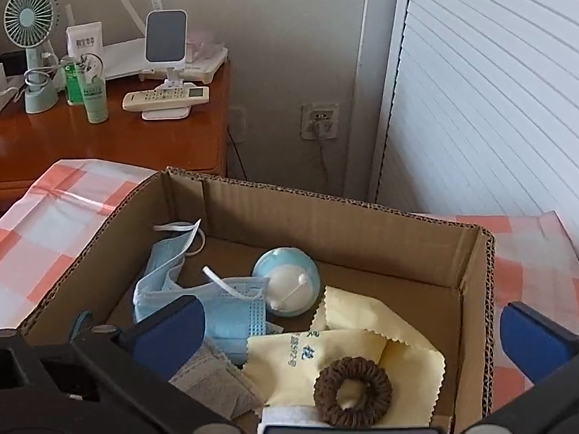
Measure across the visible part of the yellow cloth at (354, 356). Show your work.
True size ≈ 11.7 cm
Endpoints: (252, 337), (443, 374)
Apparent size = sqrt((443 - 252)^2 + (374 - 337)^2) = 195 px
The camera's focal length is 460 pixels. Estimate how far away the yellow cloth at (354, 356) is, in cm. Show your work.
Distance = focal length * true size / apparent size = 460 * 11.7 / 195 = 27.6 cm
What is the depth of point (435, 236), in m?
0.324
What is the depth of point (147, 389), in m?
0.064
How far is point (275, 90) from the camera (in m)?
0.972
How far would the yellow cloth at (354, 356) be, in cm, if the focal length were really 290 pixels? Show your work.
Distance = focal length * true size / apparent size = 290 * 11.7 / 195 = 17.4 cm
